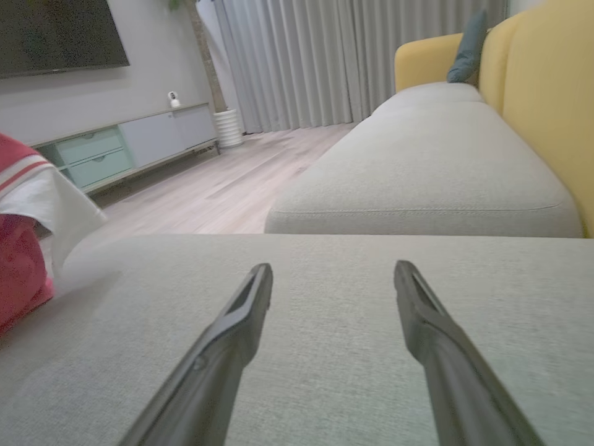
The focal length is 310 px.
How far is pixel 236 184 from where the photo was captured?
2.11 m

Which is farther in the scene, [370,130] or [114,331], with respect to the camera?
[370,130]

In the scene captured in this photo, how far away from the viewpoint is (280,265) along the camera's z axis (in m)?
0.33

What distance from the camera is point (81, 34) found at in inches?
91.93

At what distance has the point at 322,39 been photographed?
3.41 m

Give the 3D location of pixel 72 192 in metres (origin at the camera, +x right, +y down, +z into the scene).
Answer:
(-0.232, -0.030, 0.341)

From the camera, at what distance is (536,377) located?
148mm

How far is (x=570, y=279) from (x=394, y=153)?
49.2 cm

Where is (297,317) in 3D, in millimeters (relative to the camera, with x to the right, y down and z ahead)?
(0, 75, 239)

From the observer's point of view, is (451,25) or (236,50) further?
(236,50)

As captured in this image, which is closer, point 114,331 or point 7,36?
point 114,331

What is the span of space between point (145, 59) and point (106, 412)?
10.858ft

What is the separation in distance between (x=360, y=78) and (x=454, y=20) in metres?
1.04

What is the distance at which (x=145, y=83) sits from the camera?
2891 millimetres

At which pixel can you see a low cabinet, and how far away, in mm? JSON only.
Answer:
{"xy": [119, 146], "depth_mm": 2318}

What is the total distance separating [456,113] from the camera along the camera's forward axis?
101.5 centimetres

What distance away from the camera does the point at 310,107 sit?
12.390 ft

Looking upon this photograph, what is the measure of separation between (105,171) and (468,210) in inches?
93.92
